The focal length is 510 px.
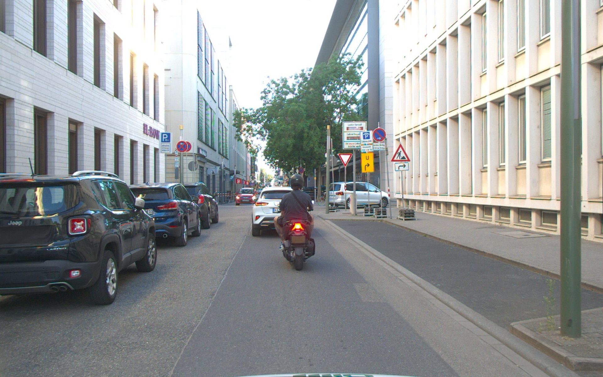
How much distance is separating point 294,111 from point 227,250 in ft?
97.9

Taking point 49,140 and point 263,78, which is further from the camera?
point 263,78

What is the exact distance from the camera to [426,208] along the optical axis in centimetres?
2449

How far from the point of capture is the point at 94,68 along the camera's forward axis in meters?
18.9

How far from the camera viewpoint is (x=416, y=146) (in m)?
25.8

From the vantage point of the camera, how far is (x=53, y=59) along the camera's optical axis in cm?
1541

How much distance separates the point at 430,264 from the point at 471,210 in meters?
10.1

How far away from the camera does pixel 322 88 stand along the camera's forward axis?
141 ft

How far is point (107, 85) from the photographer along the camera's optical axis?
66.8ft

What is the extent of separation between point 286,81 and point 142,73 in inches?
819

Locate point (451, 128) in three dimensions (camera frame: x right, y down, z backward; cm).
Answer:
(589, -221, -2064)

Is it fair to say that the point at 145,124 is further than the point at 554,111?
Yes

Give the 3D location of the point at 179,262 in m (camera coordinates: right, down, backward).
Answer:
(-2.57, 1.50, -10.29)

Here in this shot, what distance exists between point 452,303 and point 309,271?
10.1 feet

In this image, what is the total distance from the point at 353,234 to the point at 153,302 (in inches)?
399

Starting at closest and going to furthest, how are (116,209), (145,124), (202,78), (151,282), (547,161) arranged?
(116,209) → (151,282) → (547,161) → (145,124) → (202,78)

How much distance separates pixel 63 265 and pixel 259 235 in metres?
9.64

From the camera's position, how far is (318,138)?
42759 millimetres

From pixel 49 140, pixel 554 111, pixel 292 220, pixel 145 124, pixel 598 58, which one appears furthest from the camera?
pixel 145 124

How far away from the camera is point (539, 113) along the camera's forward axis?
46.3 feet

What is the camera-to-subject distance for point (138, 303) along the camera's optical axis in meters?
6.81

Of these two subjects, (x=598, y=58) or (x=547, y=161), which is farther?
(x=547, y=161)

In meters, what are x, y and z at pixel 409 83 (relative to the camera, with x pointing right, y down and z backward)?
(5.48, -5.21, -27.10)
